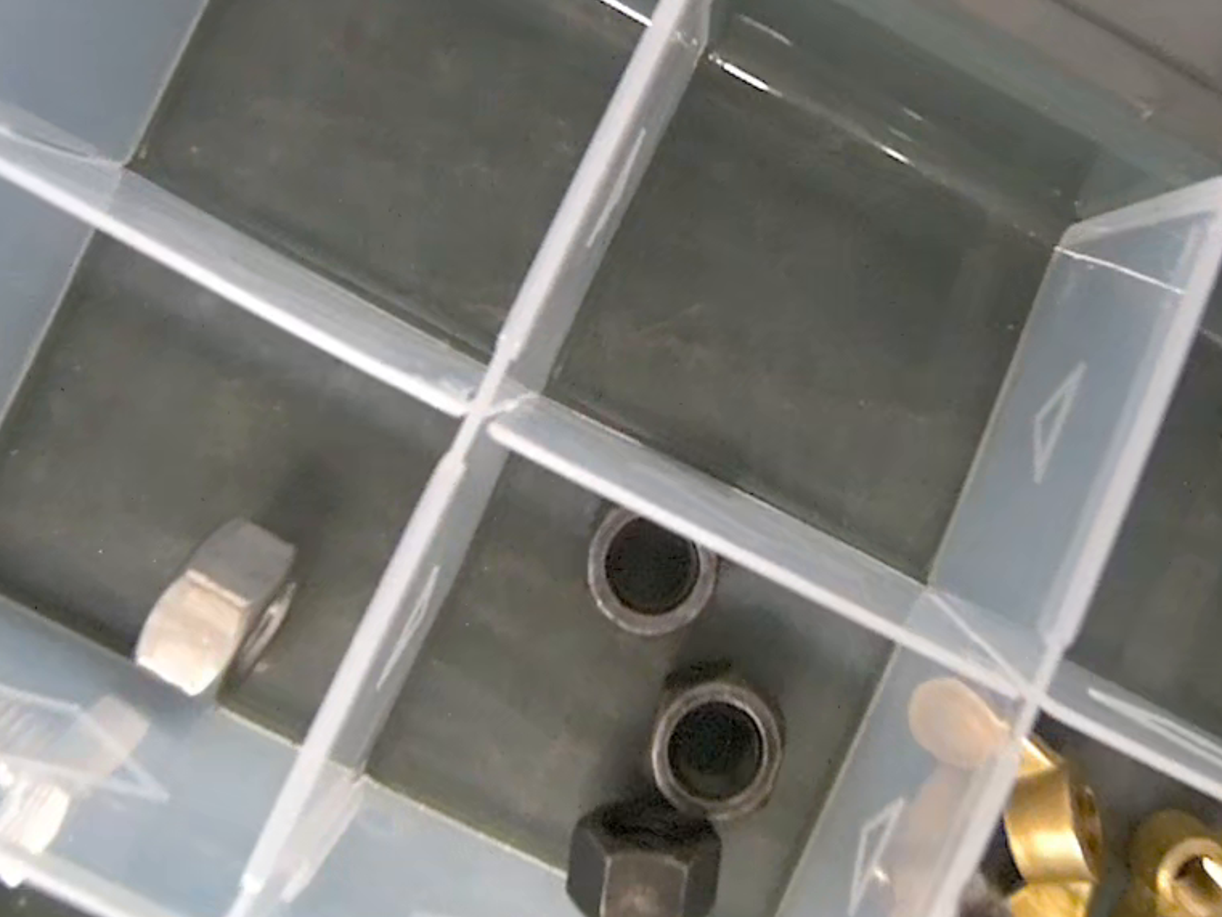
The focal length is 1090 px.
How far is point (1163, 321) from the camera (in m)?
0.132
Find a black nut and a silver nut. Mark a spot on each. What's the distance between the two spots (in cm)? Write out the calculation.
Black nut: pixel (644, 863), depth ≈ 16.0 cm
Silver nut: pixel (227, 601), depth ≈ 15.2 cm
Offset in the image plane ≈ 6.9 cm
Depth offset = 16.0 − 15.2 = 0.8 cm
Distance = √(offset in the image plane² + depth offset²) = √(6.9² + 0.8²) = 6.9 cm
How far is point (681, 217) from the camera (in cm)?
18.0
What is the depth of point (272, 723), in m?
0.174
